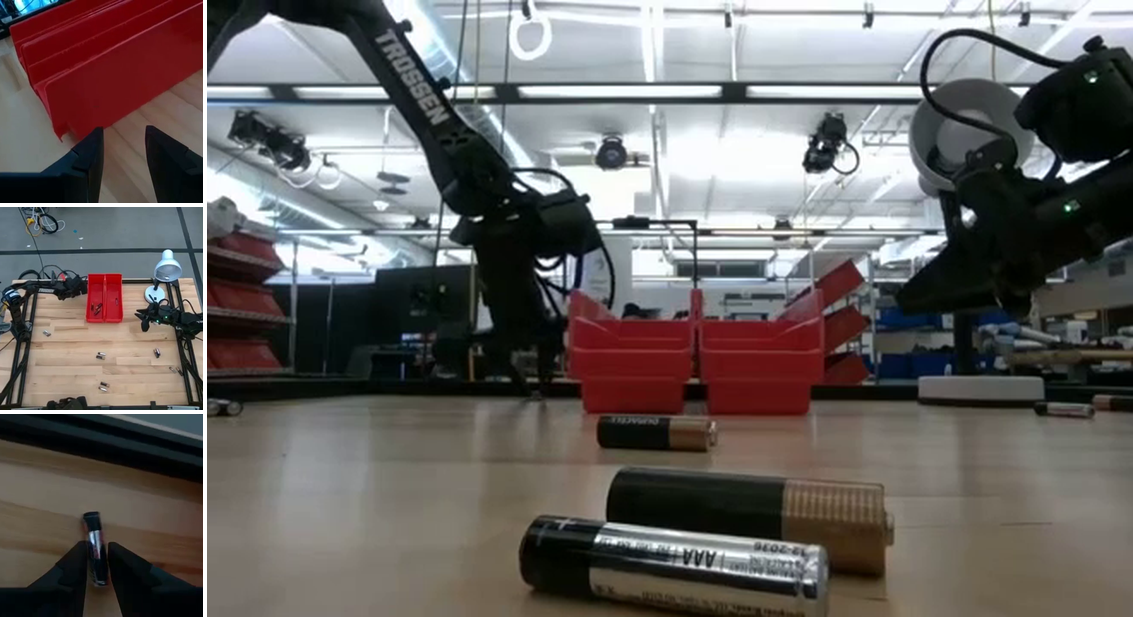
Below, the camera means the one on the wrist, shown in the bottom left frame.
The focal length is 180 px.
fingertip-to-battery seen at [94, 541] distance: 6 millimeters
